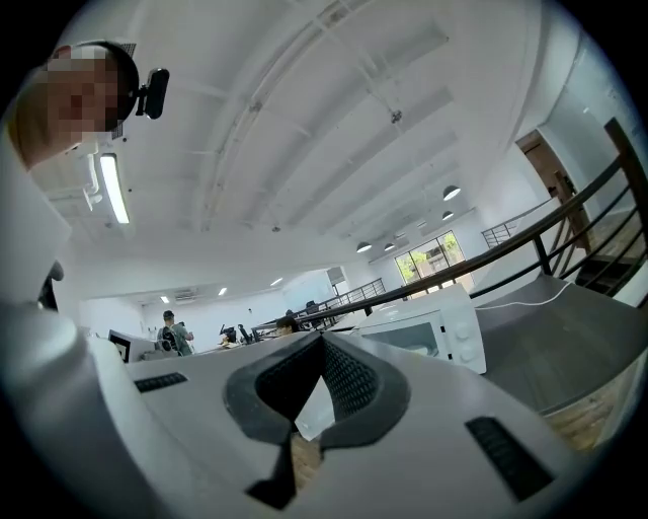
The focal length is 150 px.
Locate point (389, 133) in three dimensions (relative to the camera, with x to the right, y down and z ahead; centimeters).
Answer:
(149.0, -284.3, 273.9)

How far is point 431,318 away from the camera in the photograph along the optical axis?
0.42 metres

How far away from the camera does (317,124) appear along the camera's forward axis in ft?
7.19

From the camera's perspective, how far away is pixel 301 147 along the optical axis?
2.57 m

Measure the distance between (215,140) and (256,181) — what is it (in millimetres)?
1341

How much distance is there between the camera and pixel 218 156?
1.91 m

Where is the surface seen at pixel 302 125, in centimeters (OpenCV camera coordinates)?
(-36.5, -229.5, 212.8)

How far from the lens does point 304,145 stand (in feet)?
8.33

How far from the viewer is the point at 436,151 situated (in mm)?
3384

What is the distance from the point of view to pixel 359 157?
3.29 metres

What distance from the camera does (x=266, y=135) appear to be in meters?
2.08

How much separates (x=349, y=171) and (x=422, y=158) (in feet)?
7.83

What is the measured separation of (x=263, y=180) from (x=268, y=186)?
197mm
